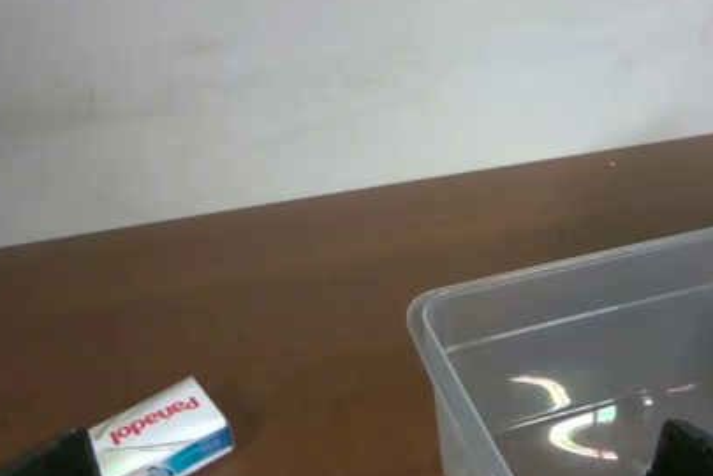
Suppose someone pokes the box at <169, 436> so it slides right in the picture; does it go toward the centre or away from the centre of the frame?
toward the centre
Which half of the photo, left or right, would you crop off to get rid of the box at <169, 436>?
left
